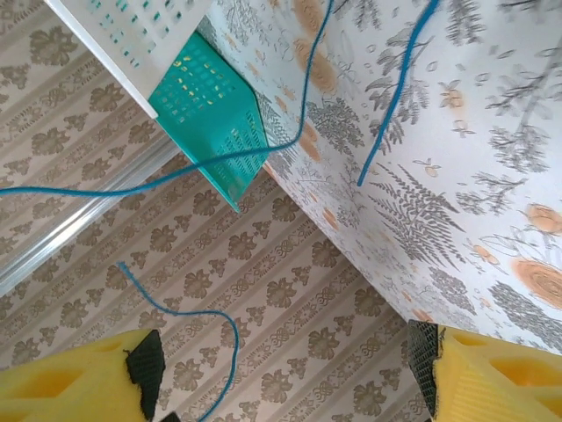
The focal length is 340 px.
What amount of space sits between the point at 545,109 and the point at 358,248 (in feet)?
1.40

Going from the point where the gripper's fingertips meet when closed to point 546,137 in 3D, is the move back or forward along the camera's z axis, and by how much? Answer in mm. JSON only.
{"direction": "forward", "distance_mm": 31}

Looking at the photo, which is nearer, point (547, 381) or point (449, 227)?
point (547, 381)

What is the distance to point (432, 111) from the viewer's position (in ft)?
0.55

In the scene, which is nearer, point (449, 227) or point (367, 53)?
point (367, 53)

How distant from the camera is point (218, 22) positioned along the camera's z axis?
12.82 inches

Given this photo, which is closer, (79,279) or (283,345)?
(283,345)

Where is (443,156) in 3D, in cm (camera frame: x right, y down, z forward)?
(8.6, -3.0, 18.5)

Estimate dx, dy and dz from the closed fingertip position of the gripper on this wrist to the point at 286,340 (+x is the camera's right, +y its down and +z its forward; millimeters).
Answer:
(6, 247, 652)

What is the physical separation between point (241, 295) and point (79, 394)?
73.7 centimetres

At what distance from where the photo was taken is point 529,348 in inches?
2.85

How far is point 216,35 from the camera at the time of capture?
0.36 meters

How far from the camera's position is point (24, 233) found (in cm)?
77.6

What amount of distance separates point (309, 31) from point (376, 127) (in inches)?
2.83

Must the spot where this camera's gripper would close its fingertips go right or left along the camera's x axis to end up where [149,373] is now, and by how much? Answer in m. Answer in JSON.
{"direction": "left", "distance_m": 0.035}

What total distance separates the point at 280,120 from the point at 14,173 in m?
0.57

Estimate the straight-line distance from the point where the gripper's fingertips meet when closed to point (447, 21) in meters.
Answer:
0.12

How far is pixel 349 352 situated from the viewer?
0.73 metres

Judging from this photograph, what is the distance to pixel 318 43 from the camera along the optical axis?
0.21m

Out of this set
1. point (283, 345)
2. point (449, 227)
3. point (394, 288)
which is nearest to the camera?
point (449, 227)

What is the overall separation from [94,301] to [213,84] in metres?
0.67

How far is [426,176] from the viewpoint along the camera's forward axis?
21.5cm

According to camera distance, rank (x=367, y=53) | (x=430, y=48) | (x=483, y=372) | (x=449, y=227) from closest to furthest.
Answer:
1. (x=483, y=372)
2. (x=430, y=48)
3. (x=367, y=53)
4. (x=449, y=227)

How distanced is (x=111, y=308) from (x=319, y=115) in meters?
0.74

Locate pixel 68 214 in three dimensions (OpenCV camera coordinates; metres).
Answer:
(-0.525, 0.010, 0.827)

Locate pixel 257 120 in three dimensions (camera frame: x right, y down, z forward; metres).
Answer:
(-0.033, -0.114, 0.437)

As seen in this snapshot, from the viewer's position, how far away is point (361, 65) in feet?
0.61
